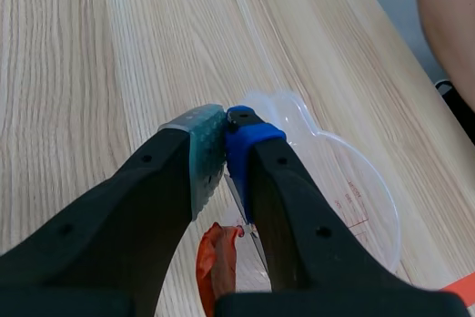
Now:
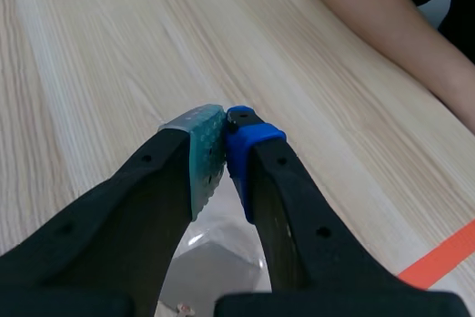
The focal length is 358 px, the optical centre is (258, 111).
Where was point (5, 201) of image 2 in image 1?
[54, 119]
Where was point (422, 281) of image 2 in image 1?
hidden
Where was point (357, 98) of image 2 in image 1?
[402, 118]
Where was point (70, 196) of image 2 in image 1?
[123, 136]
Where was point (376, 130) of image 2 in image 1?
[417, 153]
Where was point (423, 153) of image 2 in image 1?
[455, 186]
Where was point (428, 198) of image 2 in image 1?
[456, 229]
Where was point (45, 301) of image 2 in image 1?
on the gripper
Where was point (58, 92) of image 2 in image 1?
[123, 24]
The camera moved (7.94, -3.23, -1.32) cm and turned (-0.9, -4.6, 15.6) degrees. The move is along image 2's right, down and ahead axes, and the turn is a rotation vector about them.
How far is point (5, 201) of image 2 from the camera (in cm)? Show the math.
Match in image 1: (54, 119)
Lens distortion: too large to triangulate
Depth ≈ 27.0 cm
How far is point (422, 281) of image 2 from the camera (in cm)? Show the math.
Match in image 1: hidden, so can't triangulate
Depth ≈ 28.7 cm
